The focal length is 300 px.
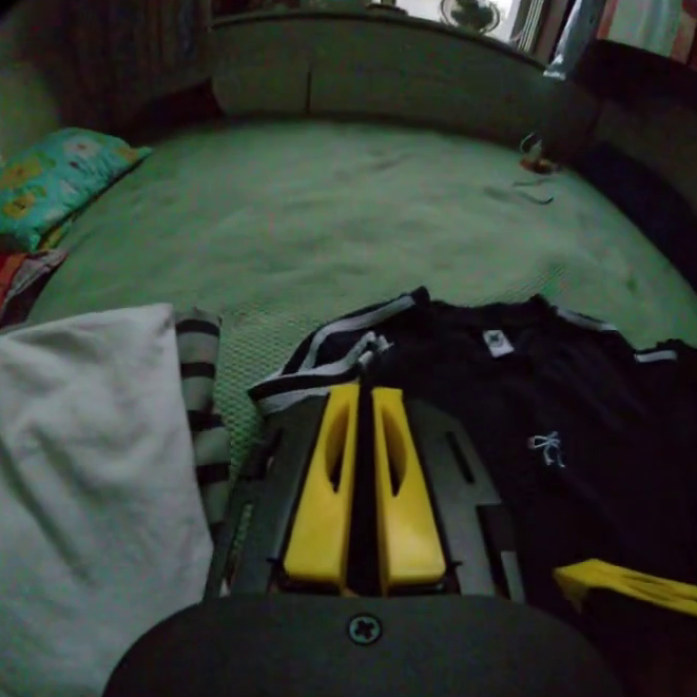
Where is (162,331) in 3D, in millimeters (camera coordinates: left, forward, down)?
(173, 250, -22)

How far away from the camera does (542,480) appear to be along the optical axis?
29.0 centimetres

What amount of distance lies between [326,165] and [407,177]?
24.4cm

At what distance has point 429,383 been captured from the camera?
14.75 inches

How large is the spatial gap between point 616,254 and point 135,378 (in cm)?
125.6

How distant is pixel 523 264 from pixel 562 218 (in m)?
0.492

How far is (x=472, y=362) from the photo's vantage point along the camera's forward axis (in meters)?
0.399

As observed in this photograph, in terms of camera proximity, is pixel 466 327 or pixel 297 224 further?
pixel 297 224

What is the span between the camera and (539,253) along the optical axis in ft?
2.070

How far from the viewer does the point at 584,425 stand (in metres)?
0.336

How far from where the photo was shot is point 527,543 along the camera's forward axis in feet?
0.804

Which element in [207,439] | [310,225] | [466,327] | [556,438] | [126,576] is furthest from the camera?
[310,225]

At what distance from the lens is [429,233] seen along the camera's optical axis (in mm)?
615

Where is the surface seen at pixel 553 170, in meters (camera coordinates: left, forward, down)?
(-1.025, 1.199, -0.992)

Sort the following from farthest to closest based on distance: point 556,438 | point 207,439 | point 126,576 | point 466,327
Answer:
point 466,327, point 556,438, point 207,439, point 126,576

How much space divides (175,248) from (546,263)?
82.1 cm

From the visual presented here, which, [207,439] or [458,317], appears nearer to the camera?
[207,439]

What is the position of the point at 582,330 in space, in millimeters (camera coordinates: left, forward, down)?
(-430, 449, -53)

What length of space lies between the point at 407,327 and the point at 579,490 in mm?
329

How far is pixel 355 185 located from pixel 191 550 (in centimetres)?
82.6

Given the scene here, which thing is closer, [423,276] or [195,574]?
[195,574]

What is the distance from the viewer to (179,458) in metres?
0.199

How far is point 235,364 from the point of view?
382 millimetres
